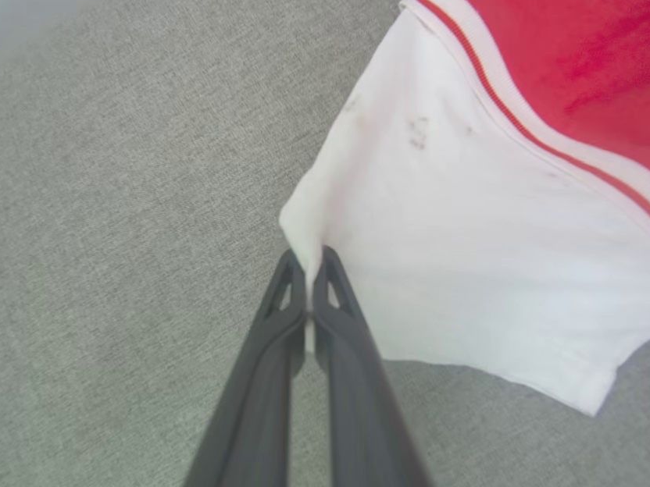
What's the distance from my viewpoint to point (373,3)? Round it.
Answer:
About 17 cm.
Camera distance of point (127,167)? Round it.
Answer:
Maybe 17 cm.
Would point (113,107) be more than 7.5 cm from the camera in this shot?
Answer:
Yes.
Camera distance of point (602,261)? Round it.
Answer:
About 13 cm.
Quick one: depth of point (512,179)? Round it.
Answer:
It's 14 cm away.
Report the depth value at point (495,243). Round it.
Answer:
14 cm, roughly.
